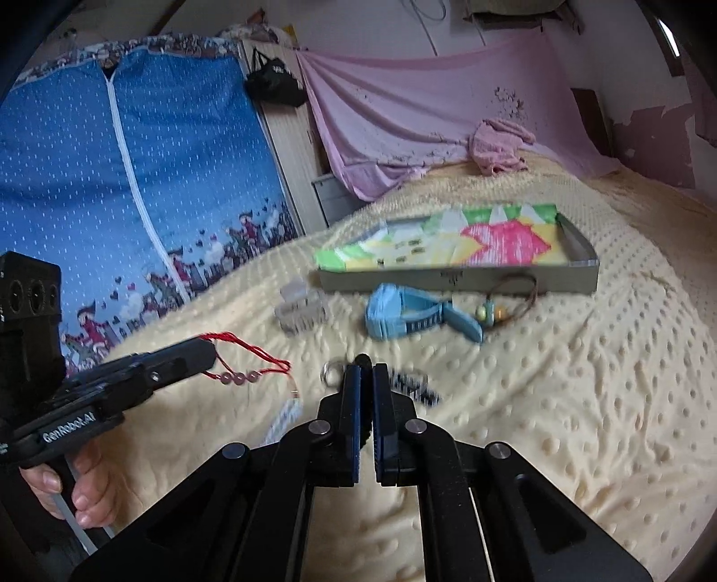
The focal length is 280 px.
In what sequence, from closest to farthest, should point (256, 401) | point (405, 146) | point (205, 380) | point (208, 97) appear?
point (256, 401) → point (205, 380) → point (208, 97) → point (405, 146)

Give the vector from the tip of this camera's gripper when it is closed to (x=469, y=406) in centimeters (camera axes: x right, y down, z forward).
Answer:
(7.3, 3.5, 3.8)

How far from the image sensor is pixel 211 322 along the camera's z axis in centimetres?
32.6

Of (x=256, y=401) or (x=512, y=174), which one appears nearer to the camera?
(x=256, y=401)

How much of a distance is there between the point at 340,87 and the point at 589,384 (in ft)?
6.441

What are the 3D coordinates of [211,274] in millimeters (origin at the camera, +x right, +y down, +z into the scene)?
(-544, -99, 897)

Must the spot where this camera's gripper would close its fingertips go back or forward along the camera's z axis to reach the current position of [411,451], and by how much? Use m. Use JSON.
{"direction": "back", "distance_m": 0.058}

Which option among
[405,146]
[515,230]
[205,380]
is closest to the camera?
[205,380]

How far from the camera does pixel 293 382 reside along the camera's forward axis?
0.793ft

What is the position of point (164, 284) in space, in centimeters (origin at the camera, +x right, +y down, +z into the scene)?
(-64.3, -5.8, 73.8)

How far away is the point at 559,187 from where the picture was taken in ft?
1.943

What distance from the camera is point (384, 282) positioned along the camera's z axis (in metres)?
0.317

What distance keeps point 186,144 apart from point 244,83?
58.3 centimetres

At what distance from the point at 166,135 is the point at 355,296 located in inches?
38.60

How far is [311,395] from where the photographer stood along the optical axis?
227 millimetres

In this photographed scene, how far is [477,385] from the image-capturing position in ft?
0.582

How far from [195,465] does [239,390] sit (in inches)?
3.58

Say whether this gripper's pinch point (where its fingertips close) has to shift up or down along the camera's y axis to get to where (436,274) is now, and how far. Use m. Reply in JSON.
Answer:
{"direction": "up", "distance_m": 0.065}

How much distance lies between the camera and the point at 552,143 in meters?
1.106

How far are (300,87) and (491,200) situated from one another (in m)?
1.257

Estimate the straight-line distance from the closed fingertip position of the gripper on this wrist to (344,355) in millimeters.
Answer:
128

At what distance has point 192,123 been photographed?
0.766 meters

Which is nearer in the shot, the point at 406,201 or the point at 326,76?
the point at 406,201

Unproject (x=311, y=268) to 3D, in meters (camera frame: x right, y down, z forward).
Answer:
(-0.082, -0.056, 0.453)

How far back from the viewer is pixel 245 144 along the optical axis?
40.29 inches

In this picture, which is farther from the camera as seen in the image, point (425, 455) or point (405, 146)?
point (405, 146)

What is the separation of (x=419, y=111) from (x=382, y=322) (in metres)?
1.648
